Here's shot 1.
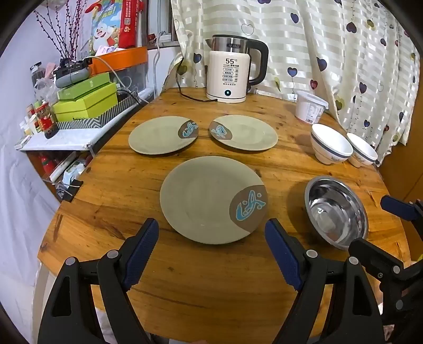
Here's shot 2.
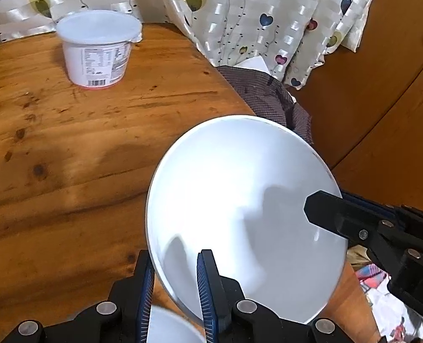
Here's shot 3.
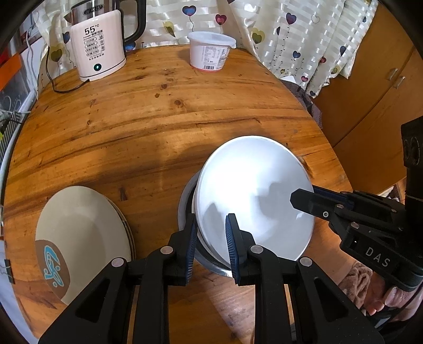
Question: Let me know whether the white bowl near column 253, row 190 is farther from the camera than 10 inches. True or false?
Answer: false

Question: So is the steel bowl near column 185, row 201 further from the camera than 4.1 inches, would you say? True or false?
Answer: true

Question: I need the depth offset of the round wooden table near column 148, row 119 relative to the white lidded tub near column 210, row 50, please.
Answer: approx. -1.5 inches

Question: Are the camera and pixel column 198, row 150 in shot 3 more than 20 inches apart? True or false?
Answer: false

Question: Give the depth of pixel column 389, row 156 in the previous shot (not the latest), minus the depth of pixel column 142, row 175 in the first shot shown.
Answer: 19.5 inches

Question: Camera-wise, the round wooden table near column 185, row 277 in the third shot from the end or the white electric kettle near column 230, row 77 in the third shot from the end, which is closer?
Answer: the round wooden table

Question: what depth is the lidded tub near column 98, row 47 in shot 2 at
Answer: approx. 10.7 inches

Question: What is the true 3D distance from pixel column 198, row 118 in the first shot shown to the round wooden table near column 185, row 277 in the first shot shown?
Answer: approx. 14.4 inches

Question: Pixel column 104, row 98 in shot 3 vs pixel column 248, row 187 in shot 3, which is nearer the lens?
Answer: pixel column 248, row 187 in shot 3

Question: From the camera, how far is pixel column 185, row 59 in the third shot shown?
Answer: approx. 14.4 inches

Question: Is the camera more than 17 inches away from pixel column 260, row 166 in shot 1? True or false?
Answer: false

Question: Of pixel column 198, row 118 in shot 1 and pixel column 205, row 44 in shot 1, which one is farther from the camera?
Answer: pixel column 205, row 44 in shot 1

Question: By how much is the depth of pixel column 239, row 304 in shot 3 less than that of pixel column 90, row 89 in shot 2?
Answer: 6.9 inches

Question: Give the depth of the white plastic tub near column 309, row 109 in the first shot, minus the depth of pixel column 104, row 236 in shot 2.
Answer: 7.3 inches

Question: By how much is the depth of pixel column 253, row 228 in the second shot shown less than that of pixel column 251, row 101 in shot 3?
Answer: 6.0 inches

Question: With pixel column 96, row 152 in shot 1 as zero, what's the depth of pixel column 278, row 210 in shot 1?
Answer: approx. -6.9 inches

